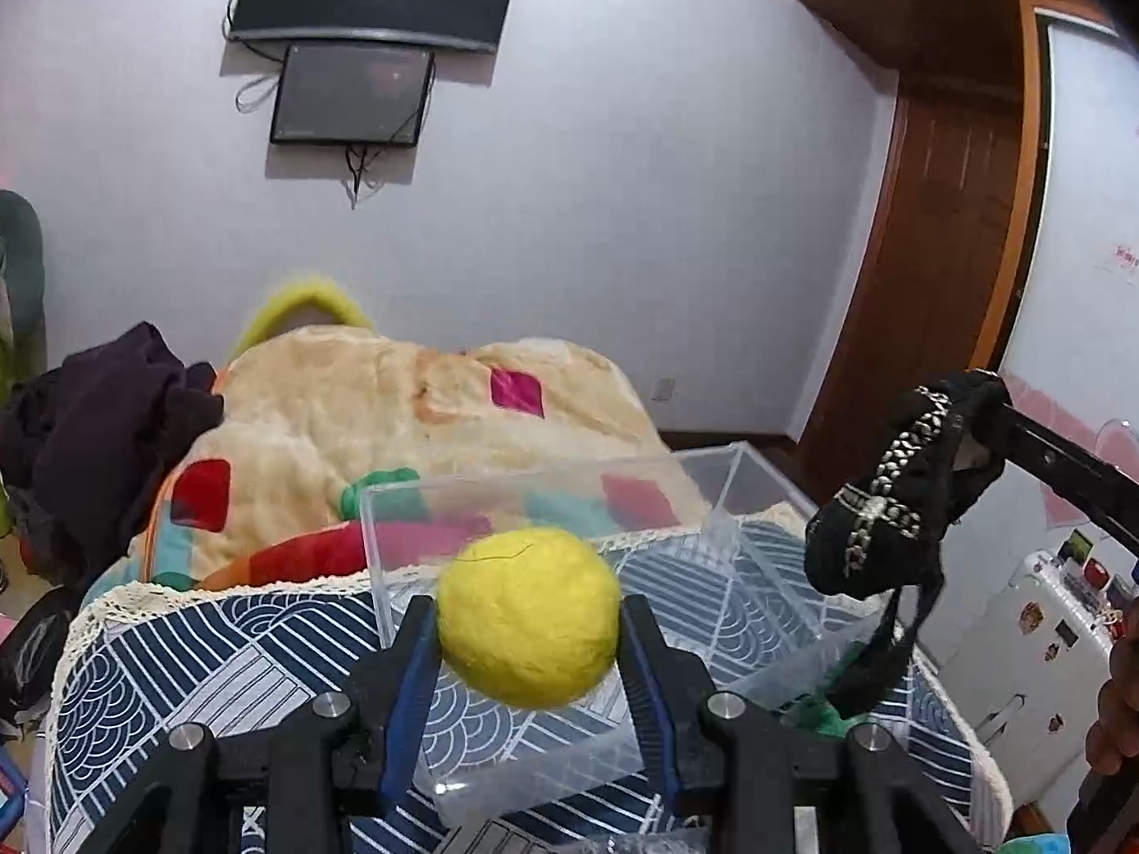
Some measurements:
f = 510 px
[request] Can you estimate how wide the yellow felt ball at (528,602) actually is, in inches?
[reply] 1.5 in
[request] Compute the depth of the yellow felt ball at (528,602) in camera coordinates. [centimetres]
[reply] 10.2 cm
